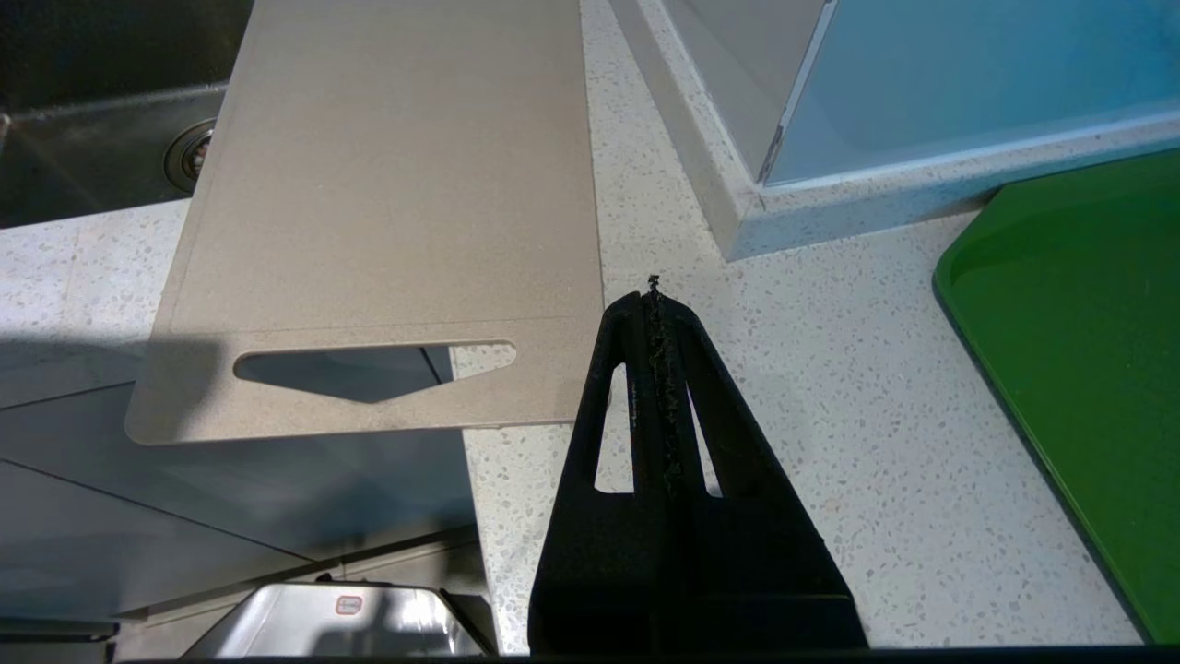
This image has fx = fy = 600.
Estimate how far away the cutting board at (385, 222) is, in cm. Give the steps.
Real size ≈ 25.6 cm
Opposite edges: (185, 222), (595, 222)
Apparent size = 595 - 185 = 410 px
Depth = focal length * real size / apparent size = 600 * 25.6 / 410 = 37.5 cm
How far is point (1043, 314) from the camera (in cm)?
35.2
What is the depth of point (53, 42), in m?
0.646
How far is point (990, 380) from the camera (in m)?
0.330
